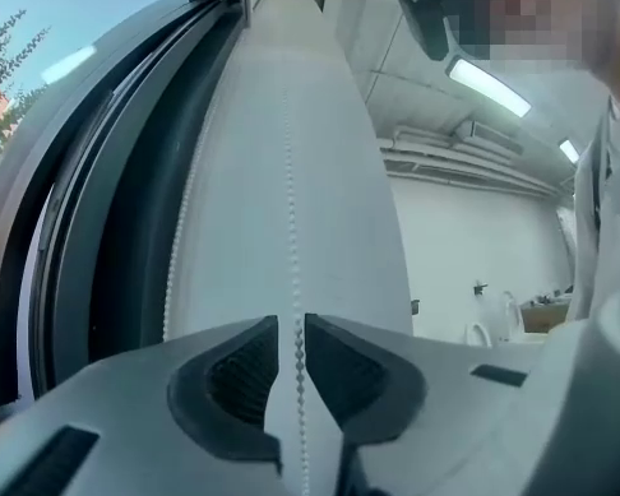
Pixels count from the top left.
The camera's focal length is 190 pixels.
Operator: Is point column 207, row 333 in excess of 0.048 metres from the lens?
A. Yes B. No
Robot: A.
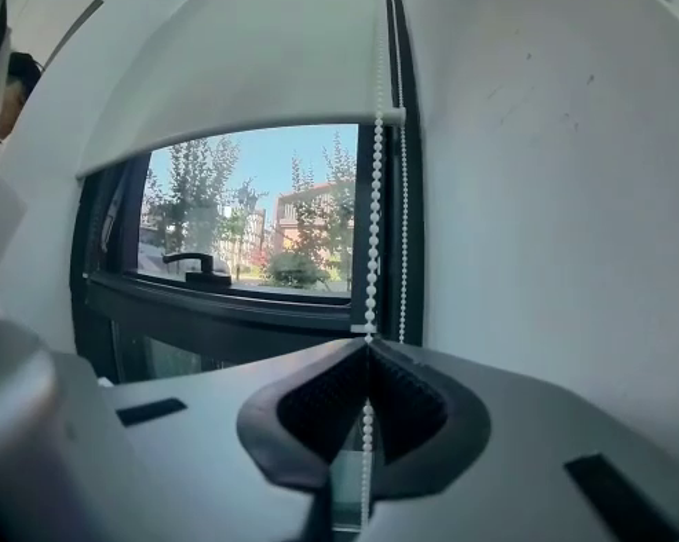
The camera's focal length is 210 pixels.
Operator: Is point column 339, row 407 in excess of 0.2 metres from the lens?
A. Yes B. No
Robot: B.
